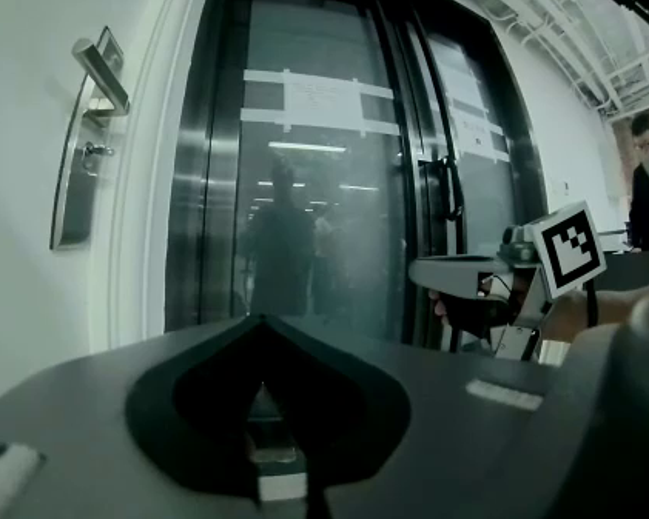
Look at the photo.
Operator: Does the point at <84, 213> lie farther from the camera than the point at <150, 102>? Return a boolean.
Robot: false
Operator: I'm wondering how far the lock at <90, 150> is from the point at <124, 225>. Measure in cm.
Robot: 13.1 cm
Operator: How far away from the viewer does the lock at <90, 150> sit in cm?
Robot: 18.0 cm
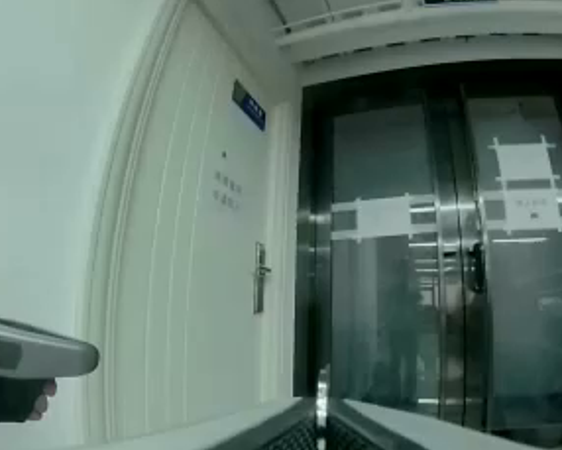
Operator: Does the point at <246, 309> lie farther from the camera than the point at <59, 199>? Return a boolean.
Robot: true
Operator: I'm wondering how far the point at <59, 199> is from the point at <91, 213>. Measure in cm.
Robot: 7.9 cm
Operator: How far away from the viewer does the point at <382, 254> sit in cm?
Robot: 159.0 cm
